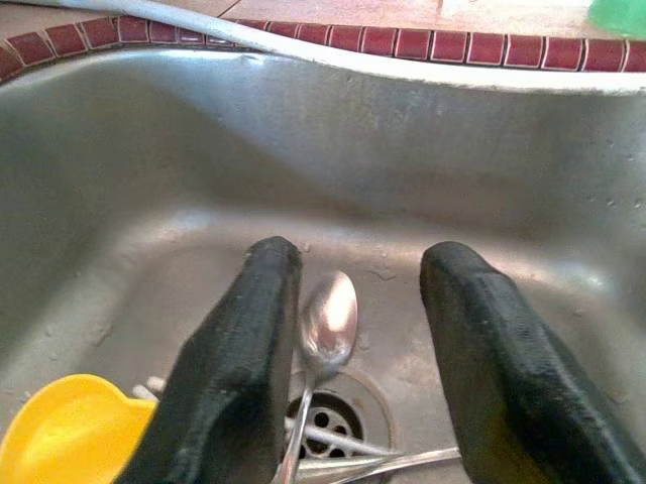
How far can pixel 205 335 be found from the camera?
64 mm

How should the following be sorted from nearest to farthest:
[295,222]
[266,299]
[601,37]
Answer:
[266,299] → [601,37] → [295,222]

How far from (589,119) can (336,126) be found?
14.0 cm

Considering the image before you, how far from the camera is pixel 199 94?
25.9 cm

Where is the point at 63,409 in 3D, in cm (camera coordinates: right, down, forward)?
(-12.8, 8.9, 19.9)

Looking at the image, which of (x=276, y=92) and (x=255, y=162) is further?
(x=255, y=162)

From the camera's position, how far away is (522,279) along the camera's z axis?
28.9cm

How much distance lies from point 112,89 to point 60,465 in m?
0.213

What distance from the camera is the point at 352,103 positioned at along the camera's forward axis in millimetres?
239

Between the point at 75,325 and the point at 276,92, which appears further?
the point at 75,325

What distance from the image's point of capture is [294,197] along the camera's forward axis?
0.997 feet

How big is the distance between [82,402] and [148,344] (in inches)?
3.03

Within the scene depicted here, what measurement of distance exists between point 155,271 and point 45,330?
0.268ft

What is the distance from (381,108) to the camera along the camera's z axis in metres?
0.237

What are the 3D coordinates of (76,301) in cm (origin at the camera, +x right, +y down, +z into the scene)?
(-17.9, 5.1, 29.3)

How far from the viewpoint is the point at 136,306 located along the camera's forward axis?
0.971 ft

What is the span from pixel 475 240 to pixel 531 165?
2.78 inches

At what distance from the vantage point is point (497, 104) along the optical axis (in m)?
0.217

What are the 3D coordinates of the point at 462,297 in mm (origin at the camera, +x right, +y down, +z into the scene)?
(26, 12, 72)

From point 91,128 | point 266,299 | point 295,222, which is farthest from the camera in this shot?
point 295,222

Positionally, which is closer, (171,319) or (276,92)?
(276,92)

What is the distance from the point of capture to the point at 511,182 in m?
0.250

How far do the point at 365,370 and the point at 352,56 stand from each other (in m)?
0.190
